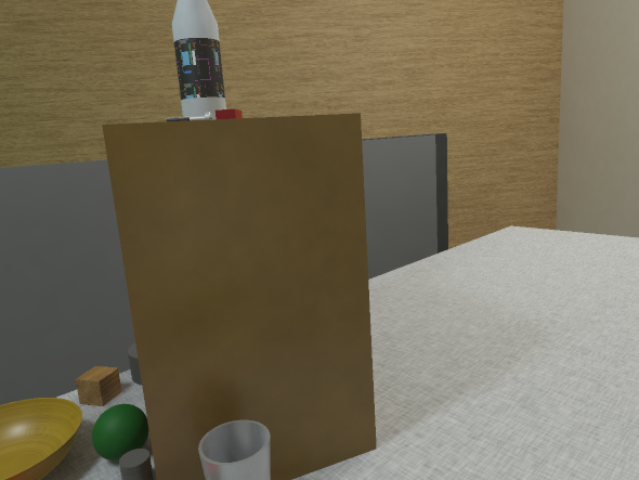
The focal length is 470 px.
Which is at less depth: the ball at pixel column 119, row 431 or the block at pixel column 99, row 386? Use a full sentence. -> Of the ball at pixel column 119, row 431 and the block at pixel column 99, row 386, nearest the camera position is the ball.
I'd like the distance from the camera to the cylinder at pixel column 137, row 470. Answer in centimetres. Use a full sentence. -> The estimated depth of the cylinder at pixel column 137, row 470 from the camera is 53.1 centimeters.
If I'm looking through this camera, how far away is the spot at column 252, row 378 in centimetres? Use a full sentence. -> The camera sees the spot at column 252, row 378 at a depth of 50.3 centimeters.
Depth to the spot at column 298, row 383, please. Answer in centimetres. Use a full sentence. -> From where the picture was taken, the spot at column 298, row 383 is about 52.6 centimeters away.
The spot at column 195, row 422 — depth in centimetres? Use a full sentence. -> The z-distance from the camera to the spot at column 195, row 422 is 48.5 centimeters.
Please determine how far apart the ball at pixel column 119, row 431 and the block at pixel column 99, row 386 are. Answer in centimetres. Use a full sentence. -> The straight-line distance between the ball at pixel column 119, row 431 and the block at pixel column 99, row 386 is 17.4 centimeters.
